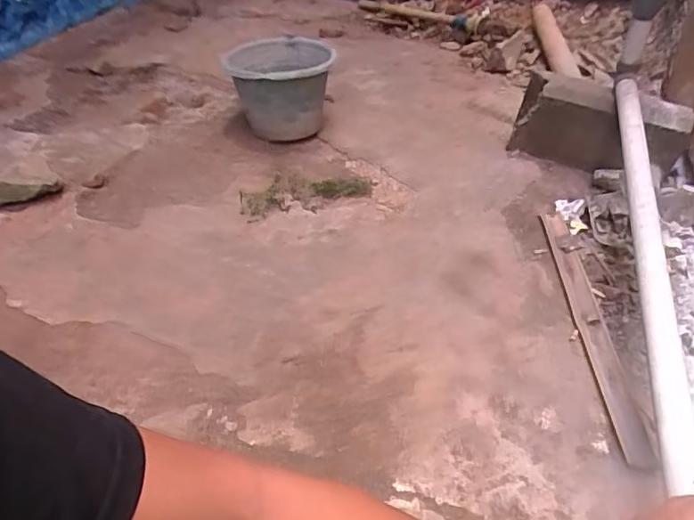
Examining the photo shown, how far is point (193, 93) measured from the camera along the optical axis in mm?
1463

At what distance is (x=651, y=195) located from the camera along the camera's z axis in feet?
3.370

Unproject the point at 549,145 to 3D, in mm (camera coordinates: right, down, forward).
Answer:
(515, -291, 1411)

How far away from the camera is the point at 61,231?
1.057 m

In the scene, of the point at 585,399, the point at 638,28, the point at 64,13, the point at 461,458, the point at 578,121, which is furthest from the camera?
the point at 64,13

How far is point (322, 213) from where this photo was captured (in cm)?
120.0

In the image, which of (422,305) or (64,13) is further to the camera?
(64,13)

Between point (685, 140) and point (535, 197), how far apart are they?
1.176 ft

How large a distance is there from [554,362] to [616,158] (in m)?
0.615

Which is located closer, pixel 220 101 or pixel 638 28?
pixel 638 28

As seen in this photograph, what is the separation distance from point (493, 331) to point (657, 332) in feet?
0.864

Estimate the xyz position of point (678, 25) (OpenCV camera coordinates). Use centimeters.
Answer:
(96.2, -68.2, 160.9)

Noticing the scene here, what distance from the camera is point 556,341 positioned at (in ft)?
3.272

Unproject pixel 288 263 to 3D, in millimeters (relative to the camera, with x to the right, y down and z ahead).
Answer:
(-114, 6, 1072)

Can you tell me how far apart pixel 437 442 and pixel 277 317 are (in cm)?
34.0

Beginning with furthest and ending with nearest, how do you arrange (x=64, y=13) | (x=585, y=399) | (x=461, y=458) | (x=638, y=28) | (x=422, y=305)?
1. (x=64, y=13)
2. (x=638, y=28)
3. (x=422, y=305)
4. (x=585, y=399)
5. (x=461, y=458)

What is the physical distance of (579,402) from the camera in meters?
0.907

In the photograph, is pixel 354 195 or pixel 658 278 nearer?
pixel 658 278

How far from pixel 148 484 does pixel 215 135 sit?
1.133 meters

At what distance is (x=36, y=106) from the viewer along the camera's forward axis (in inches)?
53.73

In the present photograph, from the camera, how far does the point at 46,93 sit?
4.559 ft

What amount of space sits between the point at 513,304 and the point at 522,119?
0.568 metres

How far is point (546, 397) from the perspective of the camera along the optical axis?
90.8cm
